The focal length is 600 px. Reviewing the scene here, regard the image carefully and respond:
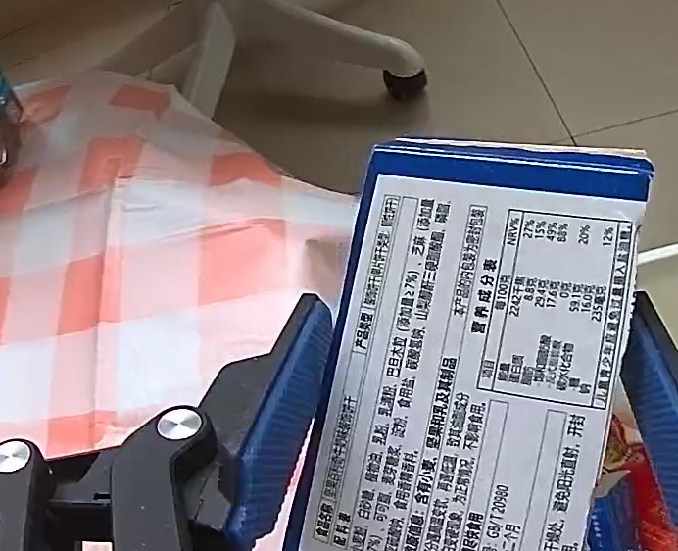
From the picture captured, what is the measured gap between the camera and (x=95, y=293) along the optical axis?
0.375 meters

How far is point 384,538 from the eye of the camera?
10.5cm

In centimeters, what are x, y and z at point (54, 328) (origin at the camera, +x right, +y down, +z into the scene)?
(-19.0, 4.2, 37.1)

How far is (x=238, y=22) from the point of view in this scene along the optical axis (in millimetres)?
767

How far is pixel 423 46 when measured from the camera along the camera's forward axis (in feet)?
2.738

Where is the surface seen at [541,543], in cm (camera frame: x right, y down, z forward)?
(3.1, 4.7, 9.2)

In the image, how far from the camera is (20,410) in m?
0.344

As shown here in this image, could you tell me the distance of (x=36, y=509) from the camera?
71 millimetres

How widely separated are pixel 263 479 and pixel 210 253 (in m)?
0.296

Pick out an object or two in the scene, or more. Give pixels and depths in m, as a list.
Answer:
- blue carton (477, 381): 0.104 m

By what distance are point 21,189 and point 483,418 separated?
46.8 cm

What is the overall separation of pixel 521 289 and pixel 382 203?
3.3 centimetres

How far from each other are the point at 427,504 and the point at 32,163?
480mm

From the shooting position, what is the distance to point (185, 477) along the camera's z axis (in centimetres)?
8.0

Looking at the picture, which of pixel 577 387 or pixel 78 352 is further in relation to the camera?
pixel 78 352

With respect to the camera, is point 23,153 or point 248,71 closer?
point 23,153

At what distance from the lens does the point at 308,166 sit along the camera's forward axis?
756 millimetres

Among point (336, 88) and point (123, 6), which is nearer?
point (336, 88)
